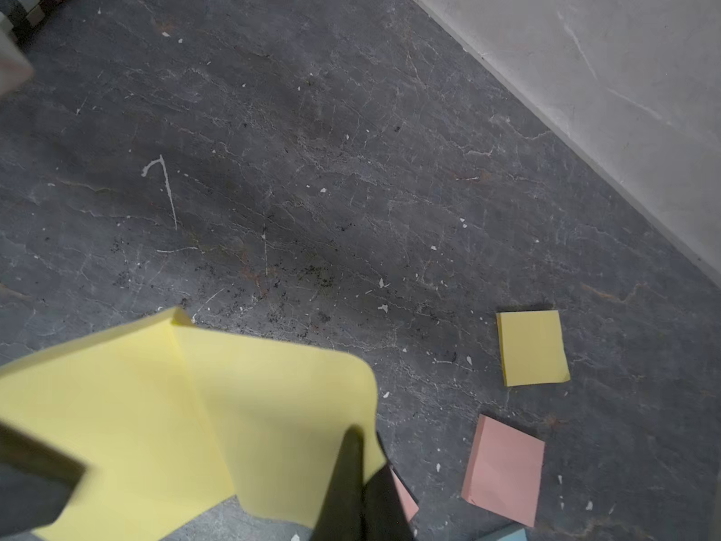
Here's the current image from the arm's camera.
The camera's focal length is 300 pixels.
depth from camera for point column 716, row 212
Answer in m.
0.425
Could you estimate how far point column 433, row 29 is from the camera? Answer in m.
0.411
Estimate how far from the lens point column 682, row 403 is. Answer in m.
0.409
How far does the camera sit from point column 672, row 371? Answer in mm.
414
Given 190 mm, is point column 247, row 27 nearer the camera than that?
no
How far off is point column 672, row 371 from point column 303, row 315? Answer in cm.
51.6
